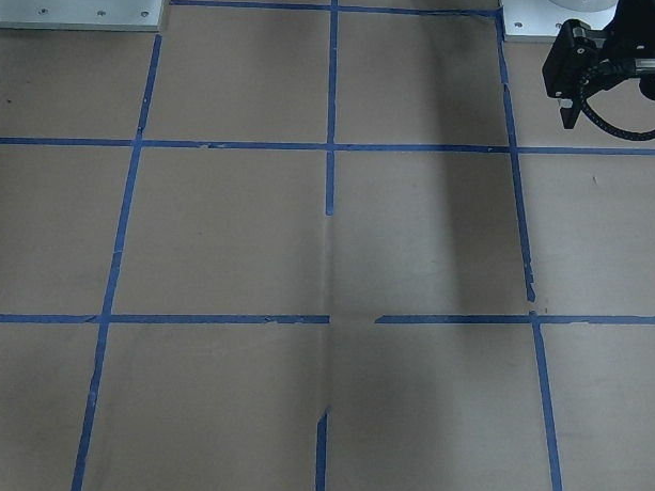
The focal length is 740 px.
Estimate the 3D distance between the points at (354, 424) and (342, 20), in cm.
57.9
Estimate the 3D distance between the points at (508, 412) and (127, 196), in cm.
52.1
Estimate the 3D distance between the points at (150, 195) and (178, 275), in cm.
11.8
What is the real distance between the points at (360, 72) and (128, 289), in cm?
42.3
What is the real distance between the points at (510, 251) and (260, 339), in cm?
31.6
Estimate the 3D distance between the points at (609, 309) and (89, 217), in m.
0.632
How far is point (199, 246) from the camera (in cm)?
89.4
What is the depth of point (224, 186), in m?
0.935
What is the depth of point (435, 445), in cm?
78.8
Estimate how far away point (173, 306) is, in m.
0.852
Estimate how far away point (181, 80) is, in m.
1.015
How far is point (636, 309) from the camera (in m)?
0.877
